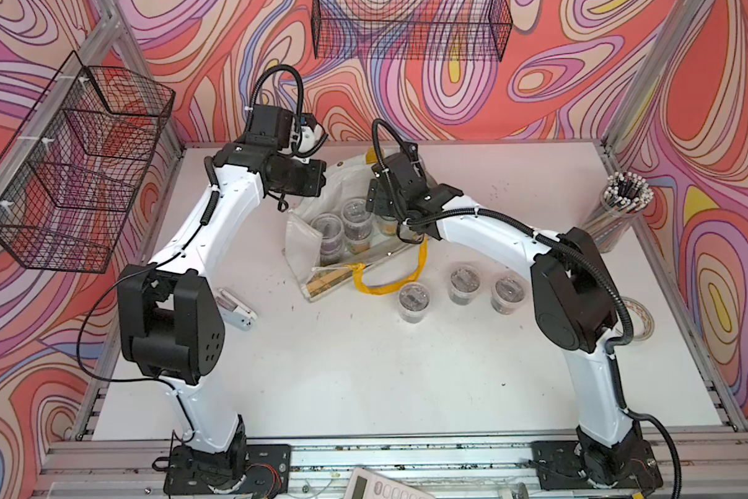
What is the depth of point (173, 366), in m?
0.488
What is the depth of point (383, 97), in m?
1.156
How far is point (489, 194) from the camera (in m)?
1.119
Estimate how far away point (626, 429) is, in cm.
64.4
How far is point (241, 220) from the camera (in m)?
0.587
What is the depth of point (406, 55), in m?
1.066
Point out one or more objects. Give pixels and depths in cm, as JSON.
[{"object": "pencil holder with pencils", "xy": [624, 193], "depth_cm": 92.2}]
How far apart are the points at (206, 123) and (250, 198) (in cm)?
69.9
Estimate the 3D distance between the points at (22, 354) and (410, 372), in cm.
64.4
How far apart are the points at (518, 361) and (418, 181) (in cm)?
41.1
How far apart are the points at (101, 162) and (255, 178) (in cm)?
53.6
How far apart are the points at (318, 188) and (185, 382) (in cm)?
36.4
